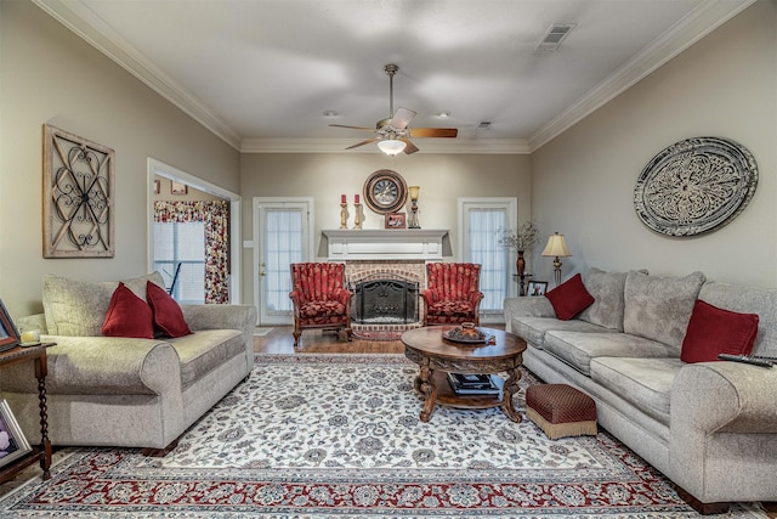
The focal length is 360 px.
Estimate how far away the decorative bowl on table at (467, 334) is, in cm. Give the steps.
Endpoints: (442, 334), (486, 336)
Real size ~ 34.8 cm
Apparent size = sqrt((486 - 442)**2 + (336 - 334)**2) = 44 px
Depth = focal length * real size / apparent size = 360 * 34.8 / 44 = 284.7 cm
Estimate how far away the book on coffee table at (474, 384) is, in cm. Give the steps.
Endpoints: (450, 385), (499, 387)
Real size ~ 38.3 cm
Apparent size = sqrt((499 - 450)**2 + (387 - 385)**2) = 49 px
Depth = focal length * real size / apparent size = 360 * 38.3 / 49 = 281.4 cm
